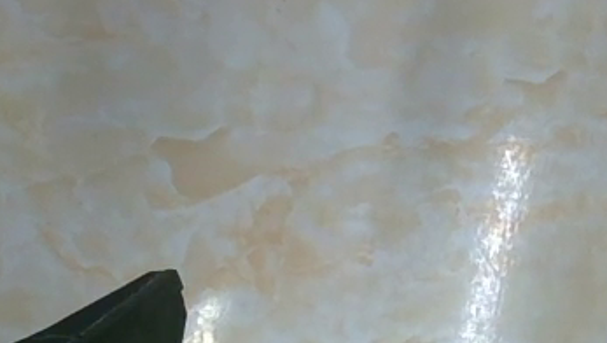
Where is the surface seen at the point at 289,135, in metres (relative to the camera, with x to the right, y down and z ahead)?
(-0.005, -0.015, 0.320)

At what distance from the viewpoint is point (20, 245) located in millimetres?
317

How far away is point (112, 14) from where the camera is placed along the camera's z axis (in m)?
0.31

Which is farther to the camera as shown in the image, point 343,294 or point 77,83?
point 343,294

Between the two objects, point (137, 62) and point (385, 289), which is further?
point (385, 289)

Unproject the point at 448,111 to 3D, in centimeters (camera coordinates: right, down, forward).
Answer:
(6.3, -2.6, 32.5)

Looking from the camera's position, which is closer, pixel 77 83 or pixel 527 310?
pixel 77 83

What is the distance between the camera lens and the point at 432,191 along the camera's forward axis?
32.9cm

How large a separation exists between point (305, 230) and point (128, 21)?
11.0cm

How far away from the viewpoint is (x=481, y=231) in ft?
1.09

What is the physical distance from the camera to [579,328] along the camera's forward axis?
1.130 feet

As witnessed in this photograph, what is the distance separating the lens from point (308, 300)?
331 mm

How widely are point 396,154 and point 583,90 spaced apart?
90mm

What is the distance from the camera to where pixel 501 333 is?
1.119 feet

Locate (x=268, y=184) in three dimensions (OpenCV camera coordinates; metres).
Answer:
(-0.014, 0.006, 0.323)

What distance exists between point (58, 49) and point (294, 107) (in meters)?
0.09

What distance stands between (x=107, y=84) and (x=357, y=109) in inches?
3.97

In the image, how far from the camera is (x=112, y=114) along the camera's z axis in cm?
31.3

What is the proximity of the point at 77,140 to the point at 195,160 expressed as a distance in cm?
4.6

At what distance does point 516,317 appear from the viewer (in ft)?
1.12

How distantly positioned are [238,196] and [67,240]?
71 mm
